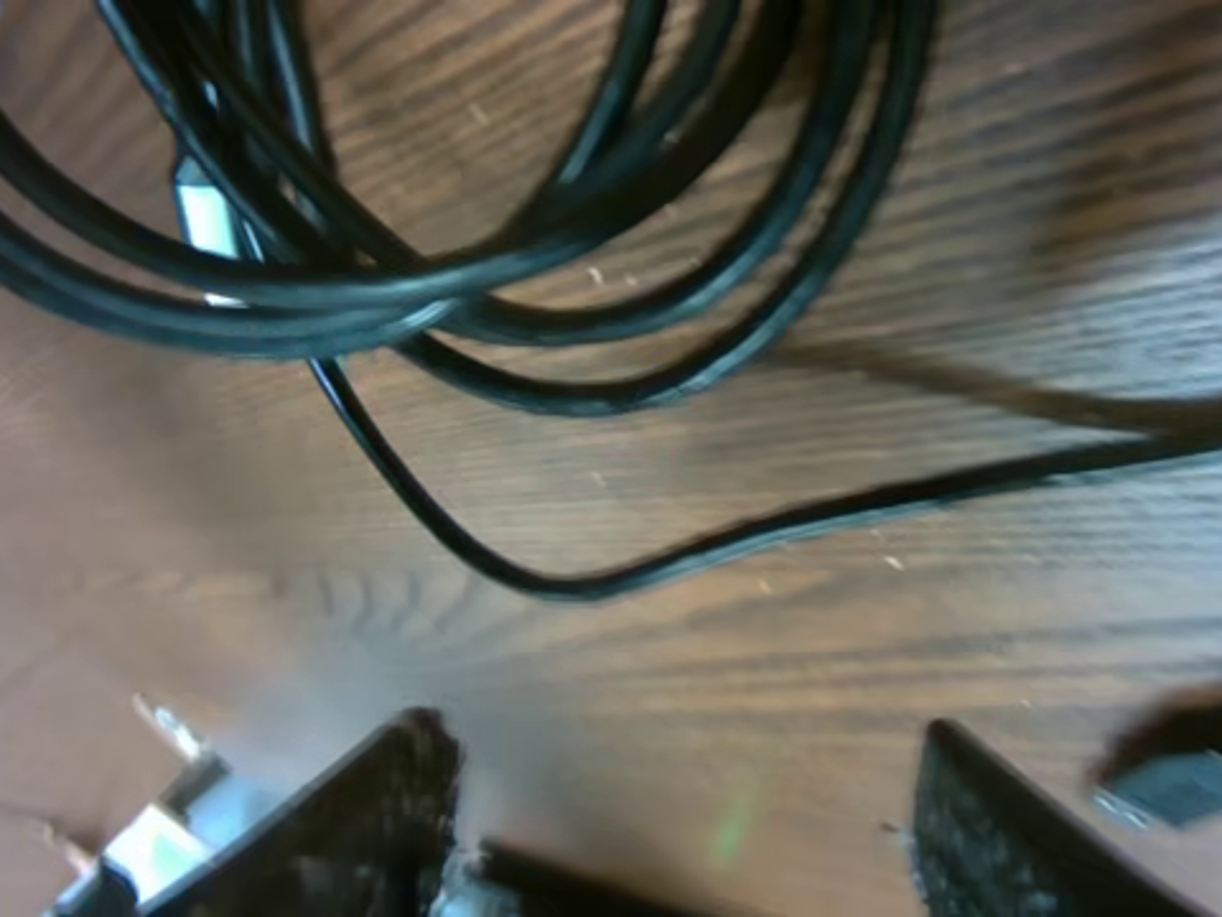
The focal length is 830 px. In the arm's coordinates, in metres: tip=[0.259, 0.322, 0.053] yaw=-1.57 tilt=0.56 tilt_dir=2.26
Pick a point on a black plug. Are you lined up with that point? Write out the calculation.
Black plug: at (1182, 767)
Going straight down, the gripper lands at: (866, 429)
Gap right in the image ~ 0.067 m
Gap up in the image ~ -0.051 m
Image right, in the arm's axes = (cos(yaw), sin(yaw)) = (cos(-1.57), sin(-1.57)) = (0.001, -1.000)
Image up, in the arm's axes = (-sin(yaw), cos(yaw)) = (1.000, 0.001)
Move = gap right * image right + gap up * image up = 0.067 * (0.001, -1.000) + (-0.051) * (1.000, 0.001) = (-0.051, -0.067) m
Goal = tip + move = (0.259, 0.322) + (-0.051, -0.067) = (0.208, 0.255) m
Distance to move = sqrt((-0.051)**2 + (-0.067)**2) = 0.084 m
Lined up (within 0.02 m)? 0.084 >= 0.02, so no
